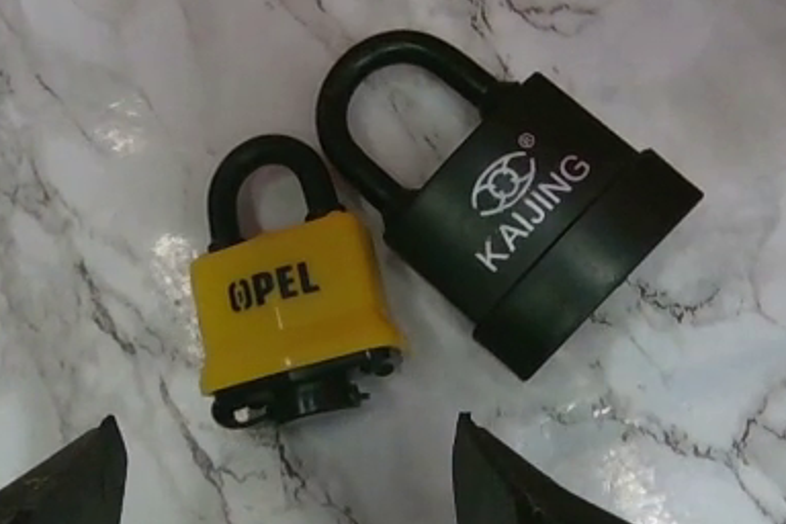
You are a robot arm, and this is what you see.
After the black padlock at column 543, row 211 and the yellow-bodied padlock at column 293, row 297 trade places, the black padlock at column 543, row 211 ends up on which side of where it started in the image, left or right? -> Left
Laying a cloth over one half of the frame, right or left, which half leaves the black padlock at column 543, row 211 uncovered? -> Left
